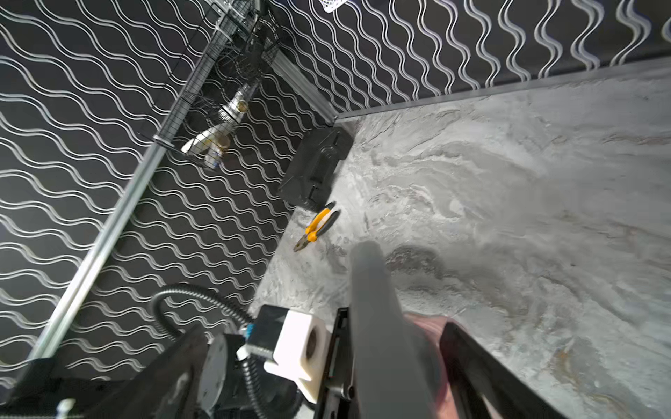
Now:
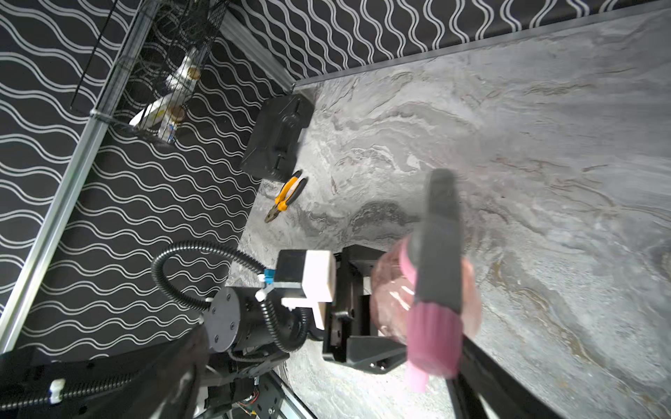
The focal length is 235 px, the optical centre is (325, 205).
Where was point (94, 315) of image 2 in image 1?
[130, 320]
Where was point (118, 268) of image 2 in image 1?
[156, 278]
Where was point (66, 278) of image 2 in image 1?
[112, 282]
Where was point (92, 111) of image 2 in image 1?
[155, 137]
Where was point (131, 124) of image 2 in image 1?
[182, 150]
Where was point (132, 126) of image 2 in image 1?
[183, 152]
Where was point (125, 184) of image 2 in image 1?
[173, 201]
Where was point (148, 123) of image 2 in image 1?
[196, 150]
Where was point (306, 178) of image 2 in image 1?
[339, 211]
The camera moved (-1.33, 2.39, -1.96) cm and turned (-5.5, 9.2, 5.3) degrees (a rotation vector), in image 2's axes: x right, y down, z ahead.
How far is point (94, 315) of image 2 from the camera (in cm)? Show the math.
In image 1: (130, 320)
Lens distortion: small
Corrected for the turn = (130, 320) rotated by (5.5, -9.2, -5.3) degrees = (81, 330)
Parallax in y = 330 - 315 = 15 px
Pixels from centre = 330 - 205 = 125 px
Depth = (focal length × move down - pixels from centre × move ahead) / parallax = (235 × 2.39 - 125 × (-1.96)) / 15 = (561.65 - (-245)) / 15 = 806.65 / 15 = 53.8 cm
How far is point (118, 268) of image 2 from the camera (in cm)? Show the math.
In image 1: (156, 278)
Lens distortion: small
Corrected for the turn = (156, 278) rotated by (5.5, -9.2, -5.3) degrees = (105, 281)
Parallax in x = 105 - 118 = -13 px
Pixels from centre = 105 - 325 = -220 px
Depth = (focal length × move right - pixels from centre × move ahead) / parallax = (235 × (-1.33) - (-220) × (-1.96)) / (-13) = (-312.55 - 431.2) / (-13) = -743.75 / (-13) = 57.2 cm
